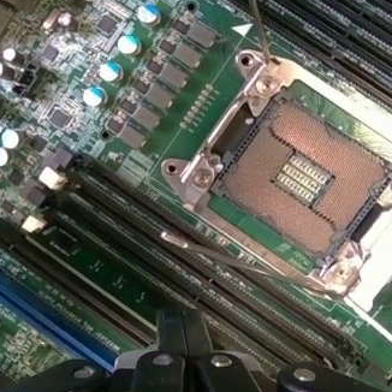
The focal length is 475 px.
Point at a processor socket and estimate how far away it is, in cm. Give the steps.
Position in the image: (304, 175)
Endpoints: (252, 259), (364, 99)
Span in pixels = sqrt((364 - 252)**2 + (259 - 99)**2) = 195 px
Physical span ~ 8.2 cm
Distance = focal length * physical span / span in pixels = 475 * 8.2 / 195 = 20.0 cm
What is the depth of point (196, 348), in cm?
11.9
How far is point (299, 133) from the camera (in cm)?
19.9
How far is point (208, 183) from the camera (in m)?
0.200
